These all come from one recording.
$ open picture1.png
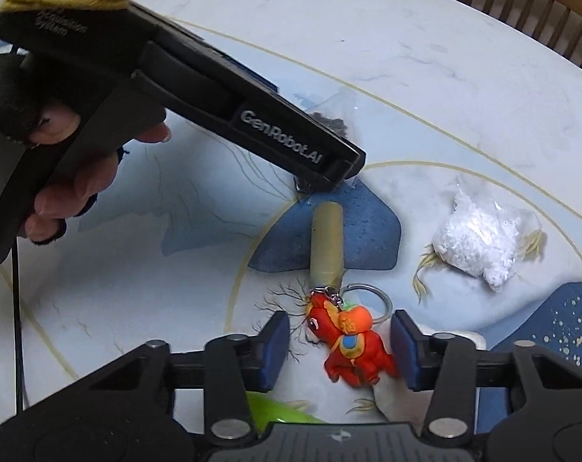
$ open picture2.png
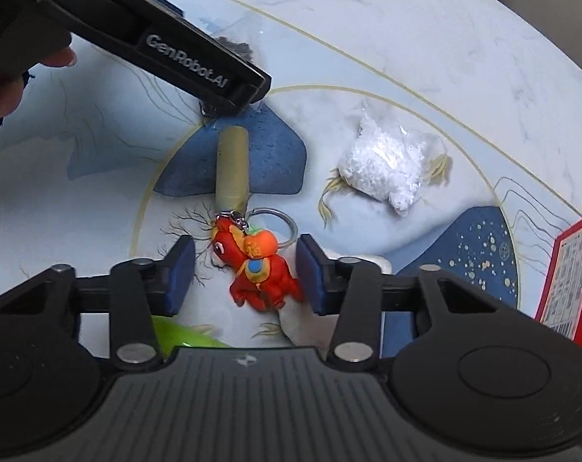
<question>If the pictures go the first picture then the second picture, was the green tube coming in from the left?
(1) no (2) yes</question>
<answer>(1) no</answer>
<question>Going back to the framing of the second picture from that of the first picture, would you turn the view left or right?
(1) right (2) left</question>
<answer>(1) right</answer>
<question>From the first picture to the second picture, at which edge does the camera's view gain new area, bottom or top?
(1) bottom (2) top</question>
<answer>(1) bottom</answer>
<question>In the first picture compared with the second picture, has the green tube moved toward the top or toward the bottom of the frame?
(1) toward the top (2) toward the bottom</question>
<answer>(2) toward the bottom</answer>
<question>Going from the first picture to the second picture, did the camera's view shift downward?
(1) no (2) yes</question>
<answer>(2) yes</answer>
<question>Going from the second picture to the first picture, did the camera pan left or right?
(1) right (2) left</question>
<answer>(2) left</answer>
